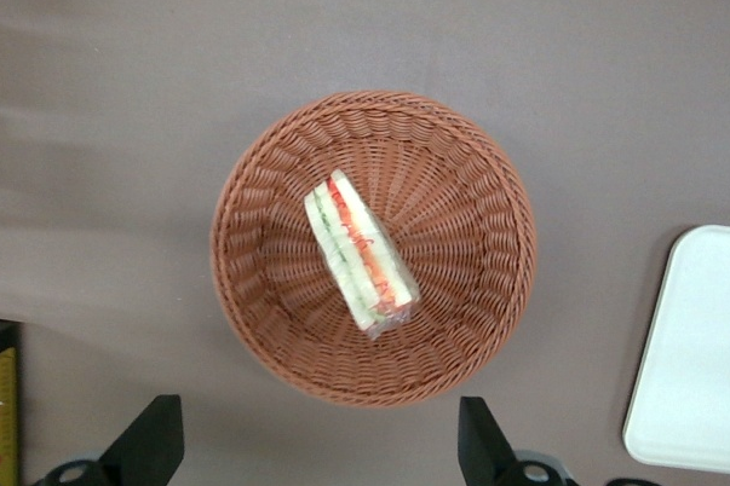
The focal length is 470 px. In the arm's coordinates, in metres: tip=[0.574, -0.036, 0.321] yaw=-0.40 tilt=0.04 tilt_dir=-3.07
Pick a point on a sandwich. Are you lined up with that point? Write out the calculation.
Sandwich: at (358, 253)
Where the gripper would land: (350, 270)
Error right in the picture ≈ 0.006 m
Error up in the picture ≈ 0.011 m
Picture right, in the arm's axes = (cos(yaw), sin(yaw)) = (cos(-0.40), sin(-0.40)) = (0.921, -0.389)
Picture up, in the arm's axes = (-sin(yaw), cos(yaw)) = (0.389, 0.921)
Move = error right × picture right + error up × picture up = 0.006 × (0.921, -0.389) + 0.011 × (0.389, 0.921) = (0.010, 0.008) m
Goal = tip + move = (0.574, -0.036) + (0.010, 0.008) = (0.584, -0.028) m
Length of the move = √(0.010² + 0.008²) = 0.013 m
Lined up (within 0.02 m)? 0.013 < 0.02, so yes
